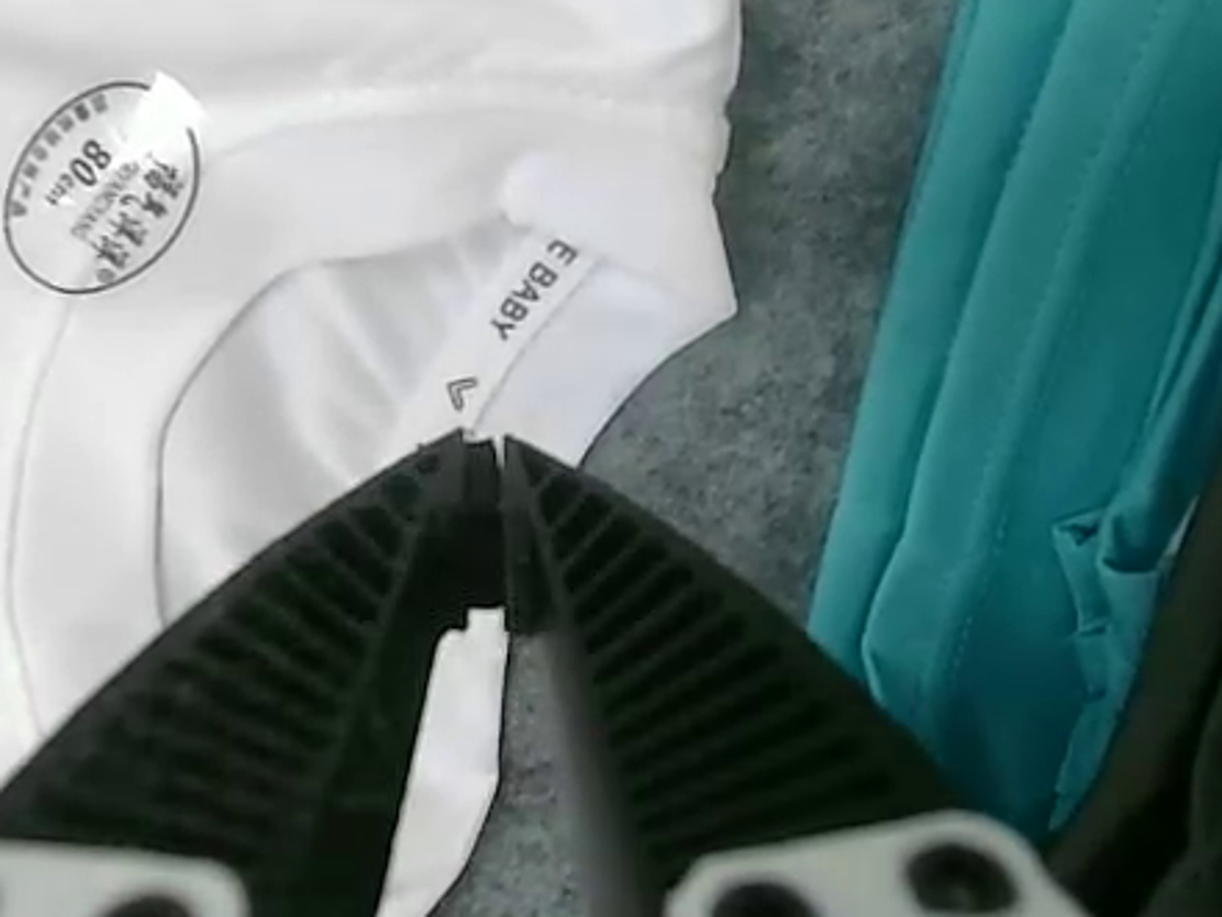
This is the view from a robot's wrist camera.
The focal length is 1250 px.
Could you tell me whether the round sticker at (101, 181) would fit into a gap 5 centimeters wide?
Answer: Yep.
What is the true length of the round sticker at (101, 181), not its size in pixels (centimeters)?
Answer: It's 3.4 centimeters long.
